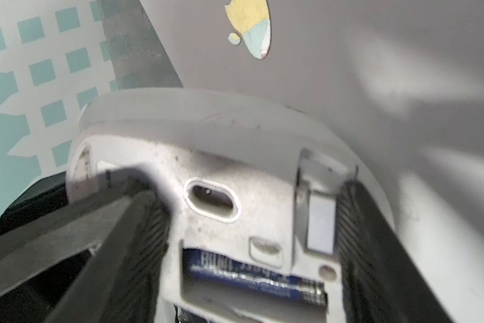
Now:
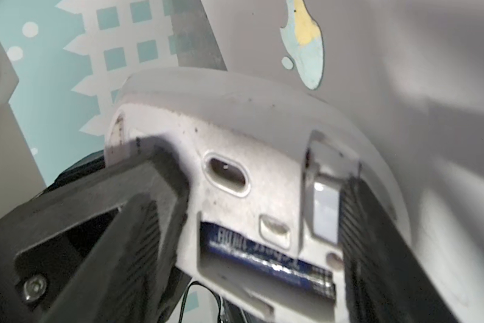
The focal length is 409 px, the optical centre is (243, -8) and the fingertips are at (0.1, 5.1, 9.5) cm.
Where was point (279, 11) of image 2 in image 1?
out of view
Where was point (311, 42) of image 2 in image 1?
[260, 18]
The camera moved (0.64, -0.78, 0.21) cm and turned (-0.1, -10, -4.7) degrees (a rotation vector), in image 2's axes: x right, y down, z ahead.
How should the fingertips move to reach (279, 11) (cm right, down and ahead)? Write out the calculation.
Same point in image 1: out of view, so can't triangulate
Estimated depth ≈ 16.5 cm
Right of the camera = (x − centre x) × depth / focal length = (279 − 243) × 16.5 / 409 = 1.5 cm
Down from the camera = (y − centre y) × depth / focal length = (11 − (-8)) × 16.5 / 409 = 0.8 cm
Offset = (right, down, depth) − fingertips = (1.5, 0.8, 16.5) − (0.1, 5.1, 9.5) = (1.4, -4.3, 7.0) cm
Would closing now pinch that exact spot? no
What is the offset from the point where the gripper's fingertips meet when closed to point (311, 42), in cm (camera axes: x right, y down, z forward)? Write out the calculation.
Same point in image 1: (260, 18)
Lens distortion: small, but non-square pixels can throw off triangulation
Estimated depth ≈ 14.4 cm
Right of the camera ≈ 2.4 cm
Down from the camera ≈ 1.6 cm
Offset = (right, down, depth) − fingertips = (2.4, 1.6, 14.4) − (0.1, 5.1, 9.5) = (2.3, -3.5, 4.9) cm
Would closing now pinch that exact spot? no
